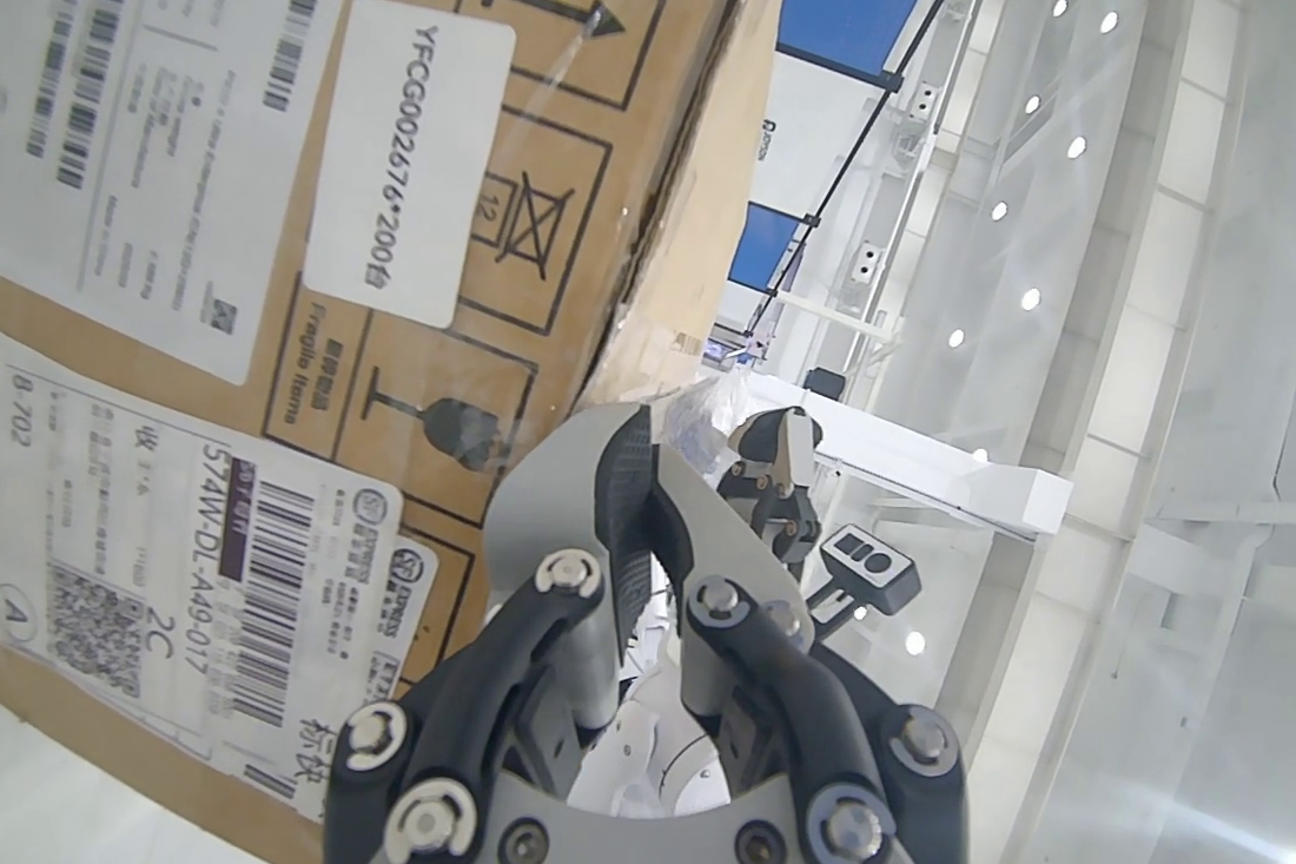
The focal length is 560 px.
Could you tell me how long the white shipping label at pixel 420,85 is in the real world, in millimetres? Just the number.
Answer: 50
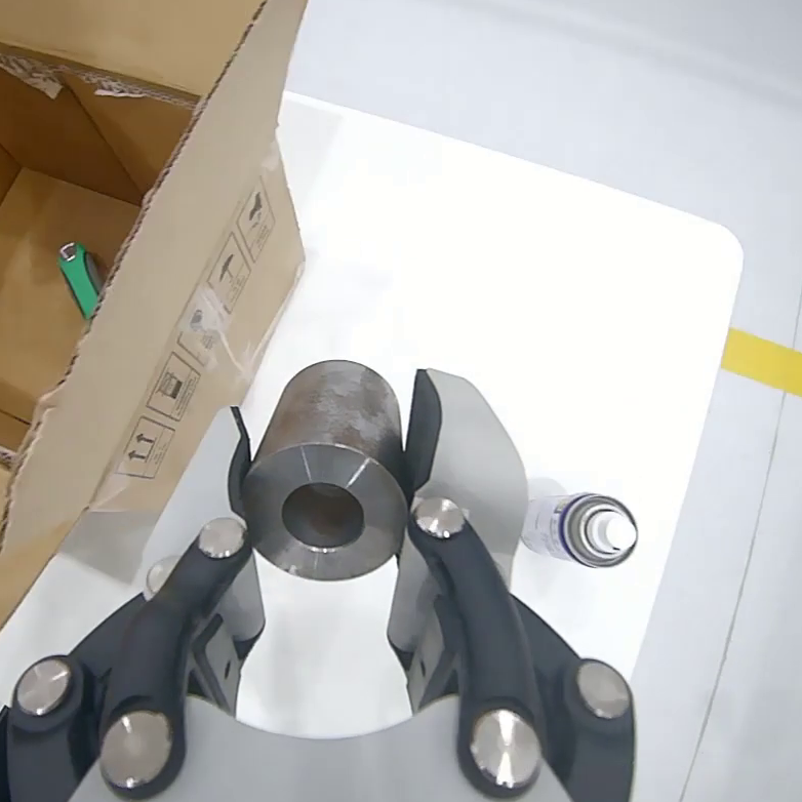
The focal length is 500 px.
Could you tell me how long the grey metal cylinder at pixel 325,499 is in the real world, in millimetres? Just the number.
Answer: 52
